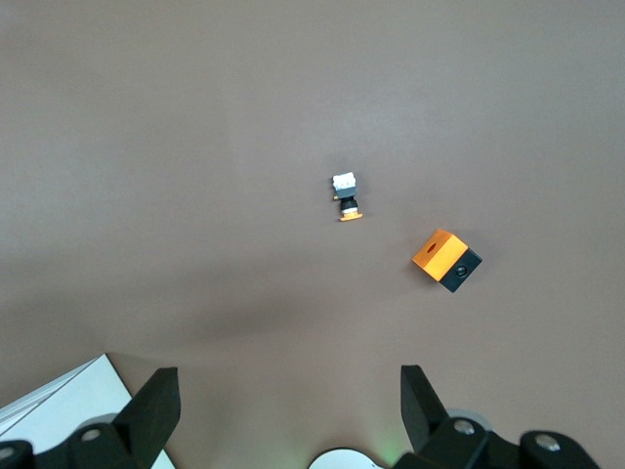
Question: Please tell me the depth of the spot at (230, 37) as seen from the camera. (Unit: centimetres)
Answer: about 61.0 cm

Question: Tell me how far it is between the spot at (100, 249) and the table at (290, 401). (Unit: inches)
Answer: about 17.3 in

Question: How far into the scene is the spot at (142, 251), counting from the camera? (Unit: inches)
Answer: about 26.1 in

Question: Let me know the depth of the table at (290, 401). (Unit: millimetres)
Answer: about 701 mm

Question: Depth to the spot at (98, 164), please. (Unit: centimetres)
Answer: about 64.2 cm

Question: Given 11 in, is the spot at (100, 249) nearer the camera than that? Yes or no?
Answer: no

